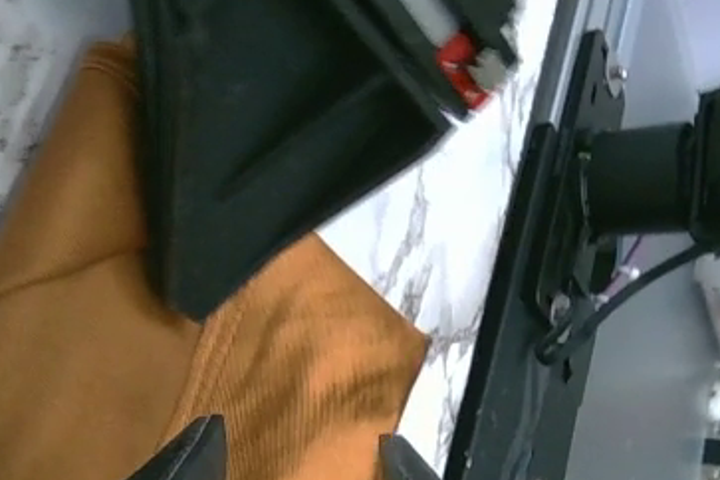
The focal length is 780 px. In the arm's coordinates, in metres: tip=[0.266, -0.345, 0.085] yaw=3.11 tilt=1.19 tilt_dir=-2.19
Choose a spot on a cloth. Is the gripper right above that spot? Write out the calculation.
Cloth: pixel (72, 377)
Going straight down, the gripper lands at: (92, 432)
Error right in the image ≈ -0.006 m
Error up in the image ≈ 0.013 m
Image right, in the arm's axes = (cos(yaw), sin(yaw)) = (cos(3.11), sin(3.11)) = (-1.000, 0.032)
Image up, in the arm's axes = (-sin(yaw), cos(yaw)) = (-0.032, -1.000)
Move = error right × image right + error up × image up = -0.006 × (-1.000, 0.032) + 0.013 × (-0.032, -1.000) = (0.006, -0.013) m
Goal = tip + move = (0.266, -0.345) + (0.006, -0.013) = (0.272, -0.358) m
Distance to move = √(0.006² + (-0.013)²) = 0.014 m
Lined up (within 0.02 m)? 0.014 < 0.02, so yes
